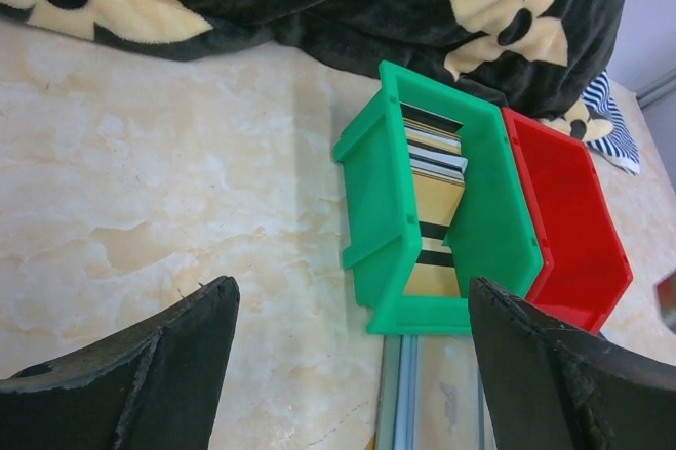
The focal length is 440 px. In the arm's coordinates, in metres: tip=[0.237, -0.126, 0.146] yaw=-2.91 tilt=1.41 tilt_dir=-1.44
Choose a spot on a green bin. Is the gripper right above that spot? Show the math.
Green bin: at (490, 240)
Spot straight below the gripper: (232, 365)
Error right in the image ≈ 0.174 m
Error up in the image ≈ 0.106 m
Image right, in the arm's axes = (cos(yaw), sin(yaw)) = (cos(-2.91), sin(-2.91)) = (-0.973, -0.230)
Image up, in the arm's axes = (-sin(yaw), cos(yaw)) = (0.230, -0.973)
Move = error right · image right + error up · image up = 0.174 · (-0.973, -0.230) + 0.106 · (0.230, -0.973) = (-0.145, -0.143) m
Target = tip + move = (0.237, -0.126) + (-0.145, -0.143) = (0.092, -0.269) m
Distance to move = √((-0.145)² + (-0.143)²) = 0.204 m
Lined up (within 0.02 m)? 0.204 ≥ 0.02, so no
